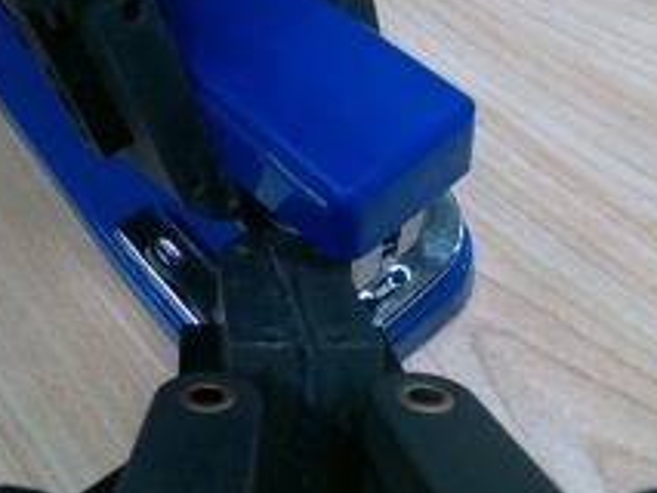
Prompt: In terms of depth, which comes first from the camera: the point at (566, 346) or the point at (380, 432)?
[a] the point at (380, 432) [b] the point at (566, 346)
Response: a

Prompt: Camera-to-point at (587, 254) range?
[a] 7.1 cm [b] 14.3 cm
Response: b

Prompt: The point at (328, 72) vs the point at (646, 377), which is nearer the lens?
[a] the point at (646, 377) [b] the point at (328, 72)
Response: b

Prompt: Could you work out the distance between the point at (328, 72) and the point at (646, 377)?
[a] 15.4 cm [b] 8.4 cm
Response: b

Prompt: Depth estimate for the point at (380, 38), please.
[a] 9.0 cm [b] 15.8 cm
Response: a

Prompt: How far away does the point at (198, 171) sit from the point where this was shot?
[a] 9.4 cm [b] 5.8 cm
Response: a

